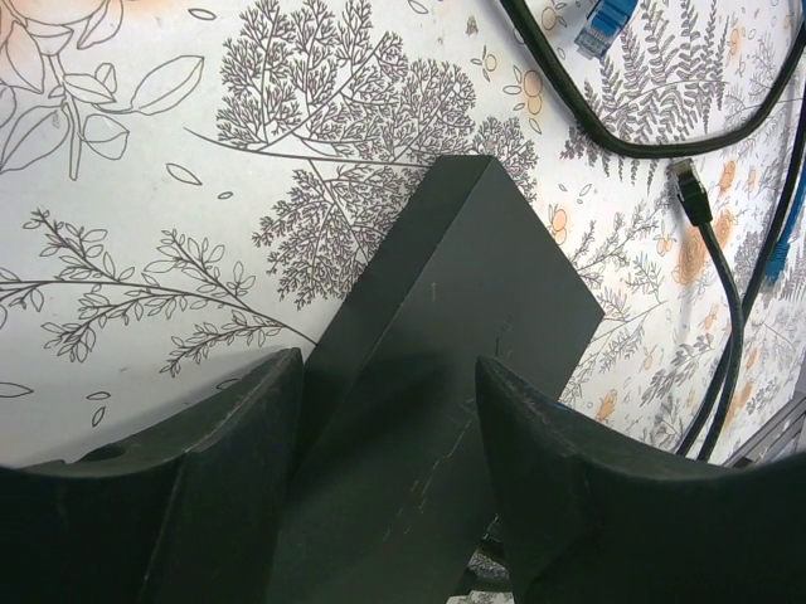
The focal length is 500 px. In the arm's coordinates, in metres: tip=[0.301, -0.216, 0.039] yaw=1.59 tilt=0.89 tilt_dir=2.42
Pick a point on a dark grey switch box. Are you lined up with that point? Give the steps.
Dark grey switch box: at (469, 279)
Spot straight below the gripper: (388, 366)
Error right in the picture ≈ 0.026 m
Error up in the picture ≈ 0.024 m
Picture right, in the arm's axes = (cos(yaw), sin(yaw)) = (cos(1.59), sin(1.59)) = (-0.019, 1.000)
Picture up, in the arm's axes = (-sin(yaw), cos(yaw)) = (-1.000, -0.019)
Move = error right * picture right + error up * picture up = 0.026 * (-0.019, 1.000) + 0.024 * (-1.000, -0.019) = (-0.024, 0.026) m
Target = tip + move = (0.301, -0.216) + (-0.024, 0.026) = (0.277, -0.190) m
Distance to move = sqrt((-0.024)^2 + 0.026^2) = 0.035 m
Lined up (within 0.02 m)? 0.035 >= 0.02, so no
